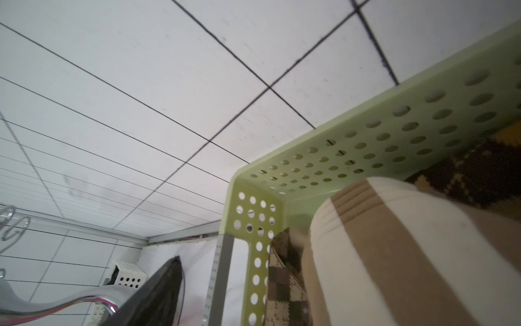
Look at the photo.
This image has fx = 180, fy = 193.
Please find the distance between the green basket at <429, 117> and the gripper's fingertips.
A: 125 mm
B: 60 mm
C: 545 mm
D: 261 mm
A
